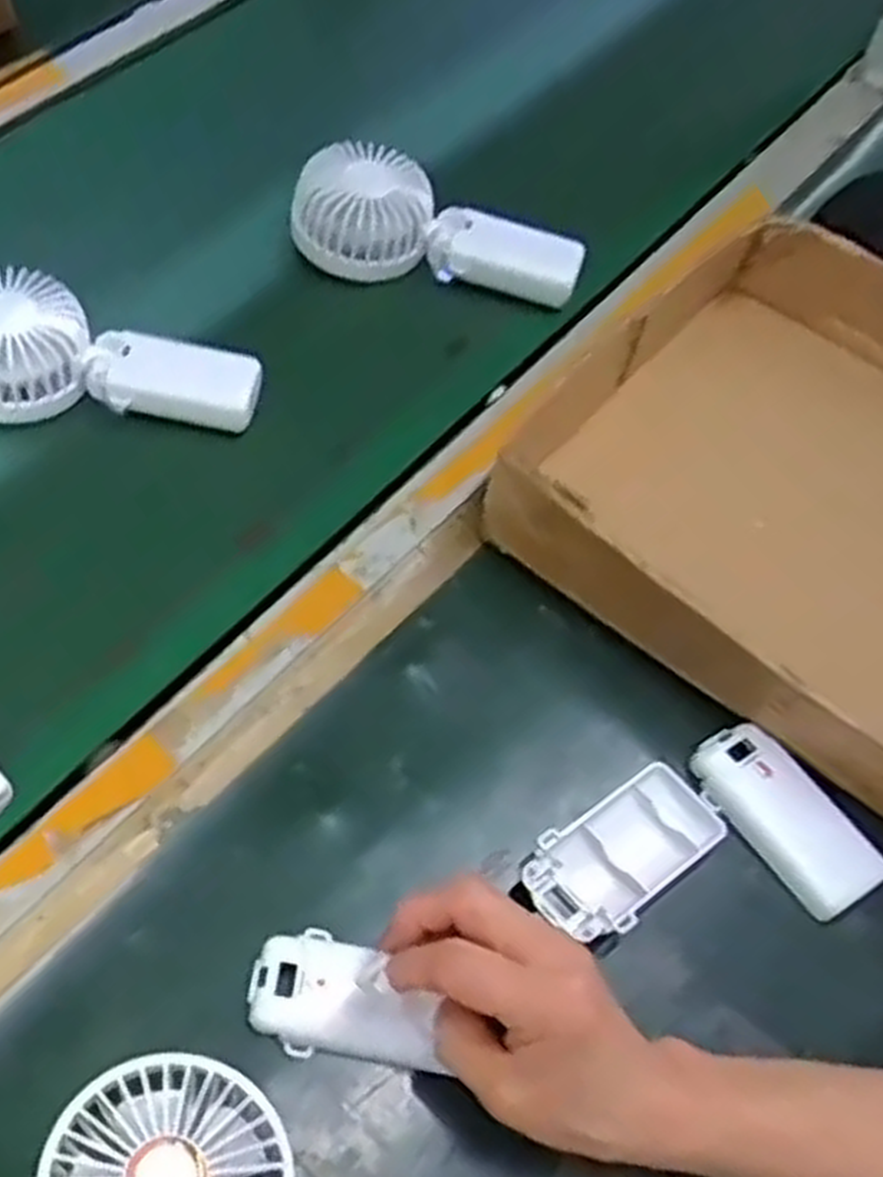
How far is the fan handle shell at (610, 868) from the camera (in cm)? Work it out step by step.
Edges: (545, 920), (686, 782)
Physical size ≈ 8.8 cm
Size in the image = sqrt((686 - 545)^2 + (920 - 782)^2) = 197 px
Focal length ≈ 1060 px
Depth = focal length * physical size / size in the image = 1060 * 8.8 / 197 = 47.4 cm
